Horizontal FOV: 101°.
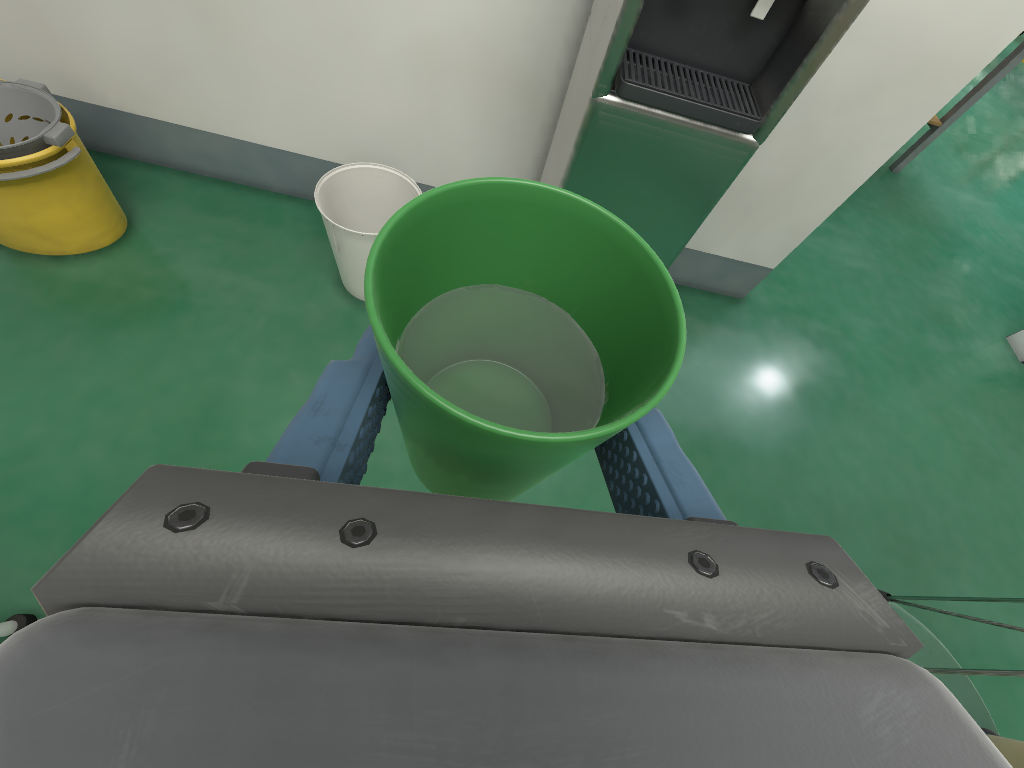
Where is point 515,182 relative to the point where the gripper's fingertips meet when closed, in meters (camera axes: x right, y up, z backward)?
(0.007, 0.046, 0.040)

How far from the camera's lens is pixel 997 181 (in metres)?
2.422

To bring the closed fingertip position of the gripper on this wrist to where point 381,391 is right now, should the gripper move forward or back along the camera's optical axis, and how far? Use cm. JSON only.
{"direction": "back", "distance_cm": 3.8}

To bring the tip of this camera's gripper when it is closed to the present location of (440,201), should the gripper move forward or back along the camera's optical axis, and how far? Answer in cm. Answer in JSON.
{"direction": "back", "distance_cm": 4.6}

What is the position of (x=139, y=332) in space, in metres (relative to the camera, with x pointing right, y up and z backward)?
(-0.874, 0.121, -1.000)

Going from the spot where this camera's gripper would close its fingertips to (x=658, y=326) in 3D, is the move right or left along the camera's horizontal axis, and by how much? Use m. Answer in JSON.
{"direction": "right", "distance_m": 0.043}

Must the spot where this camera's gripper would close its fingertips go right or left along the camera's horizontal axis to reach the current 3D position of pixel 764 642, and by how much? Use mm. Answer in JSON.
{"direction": "right", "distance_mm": 39}

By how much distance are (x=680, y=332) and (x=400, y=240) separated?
0.070 m

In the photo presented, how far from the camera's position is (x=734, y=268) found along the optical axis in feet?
4.526

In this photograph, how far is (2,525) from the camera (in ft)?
2.560

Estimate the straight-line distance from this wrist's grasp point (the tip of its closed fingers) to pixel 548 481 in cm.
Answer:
92.1

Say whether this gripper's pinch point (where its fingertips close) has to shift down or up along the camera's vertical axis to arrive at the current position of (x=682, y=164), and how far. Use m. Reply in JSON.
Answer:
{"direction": "up", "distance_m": 0.385}

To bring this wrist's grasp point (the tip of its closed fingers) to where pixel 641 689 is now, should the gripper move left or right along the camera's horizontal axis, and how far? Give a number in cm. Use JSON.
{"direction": "right", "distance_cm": 2.0}

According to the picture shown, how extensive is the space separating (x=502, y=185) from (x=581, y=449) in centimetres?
7.2

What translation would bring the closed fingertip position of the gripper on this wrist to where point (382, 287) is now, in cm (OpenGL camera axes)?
(-2.4, 1.6, 5.4)

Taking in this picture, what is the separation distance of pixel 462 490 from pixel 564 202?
0.090 m

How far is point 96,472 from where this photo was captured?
0.850 metres

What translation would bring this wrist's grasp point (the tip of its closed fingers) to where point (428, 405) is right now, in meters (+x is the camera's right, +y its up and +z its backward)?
(-0.010, -0.011, 0.071)

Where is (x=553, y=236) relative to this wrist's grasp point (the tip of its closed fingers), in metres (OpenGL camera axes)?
(0.018, 0.037, 0.027)

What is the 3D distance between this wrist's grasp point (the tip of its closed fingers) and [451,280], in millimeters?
35
